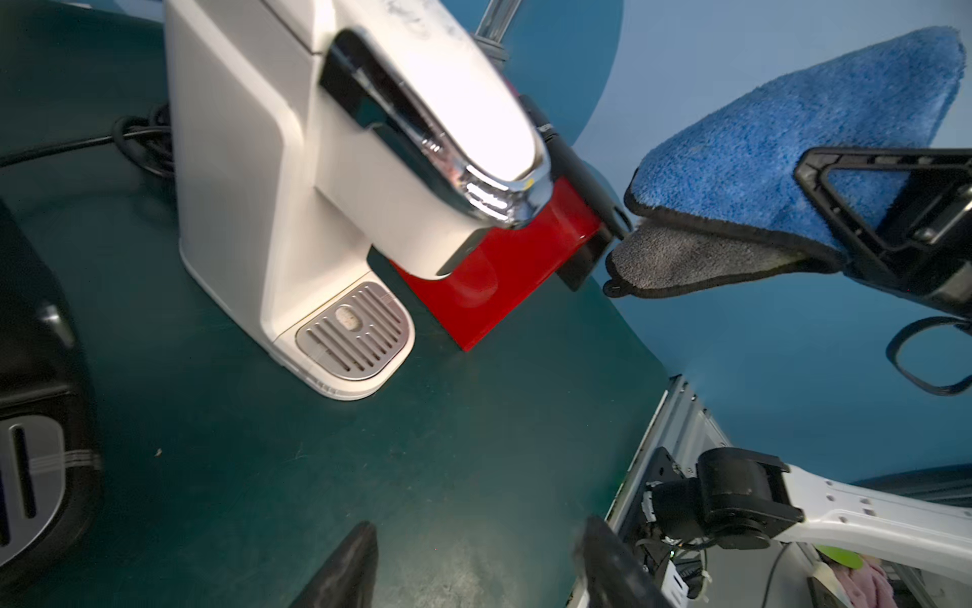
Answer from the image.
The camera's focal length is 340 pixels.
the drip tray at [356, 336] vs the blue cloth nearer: The blue cloth
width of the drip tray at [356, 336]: 3.5 in
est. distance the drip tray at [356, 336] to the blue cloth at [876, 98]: 13.9 in
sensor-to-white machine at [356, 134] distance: 6.1 in
